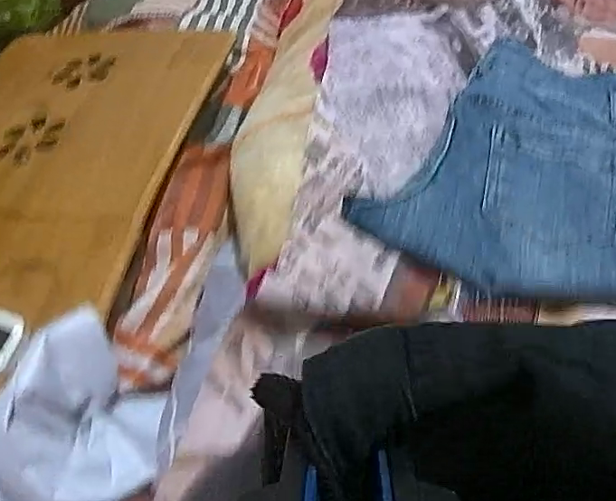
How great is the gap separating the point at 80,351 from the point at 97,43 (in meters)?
0.473

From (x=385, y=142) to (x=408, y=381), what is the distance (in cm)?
36.9

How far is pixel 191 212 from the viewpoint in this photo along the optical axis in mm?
479

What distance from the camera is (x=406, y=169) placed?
0.442 meters

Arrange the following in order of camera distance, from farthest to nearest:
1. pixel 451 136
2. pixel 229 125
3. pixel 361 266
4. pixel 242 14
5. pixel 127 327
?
pixel 242 14 > pixel 229 125 > pixel 451 136 > pixel 127 327 > pixel 361 266

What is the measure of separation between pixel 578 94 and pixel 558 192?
148 millimetres

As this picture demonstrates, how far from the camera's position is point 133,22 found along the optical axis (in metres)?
0.746

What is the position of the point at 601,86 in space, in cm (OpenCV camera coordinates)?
(29.1, -17.3, 48.8)

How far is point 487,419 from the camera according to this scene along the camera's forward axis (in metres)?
0.118

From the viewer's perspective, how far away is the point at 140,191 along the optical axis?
17.67 inches

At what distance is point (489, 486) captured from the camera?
12.0 centimetres

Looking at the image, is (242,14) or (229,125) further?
(242,14)

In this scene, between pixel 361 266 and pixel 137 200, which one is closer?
pixel 361 266

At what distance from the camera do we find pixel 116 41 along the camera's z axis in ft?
2.125

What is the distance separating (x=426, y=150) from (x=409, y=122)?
3.4cm

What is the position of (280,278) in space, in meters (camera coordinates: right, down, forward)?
(-0.014, 0.014, 0.291)

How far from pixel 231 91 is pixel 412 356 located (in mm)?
646

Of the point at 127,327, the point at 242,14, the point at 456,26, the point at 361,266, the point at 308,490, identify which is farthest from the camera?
the point at 242,14

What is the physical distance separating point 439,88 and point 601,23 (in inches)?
11.09

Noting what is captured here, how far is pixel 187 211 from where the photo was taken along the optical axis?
0.479 m

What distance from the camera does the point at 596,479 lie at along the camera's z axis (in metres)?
0.114

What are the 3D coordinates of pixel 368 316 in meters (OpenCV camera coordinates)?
(0.034, 0.037, 0.309)

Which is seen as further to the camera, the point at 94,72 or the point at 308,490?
the point at 94,72
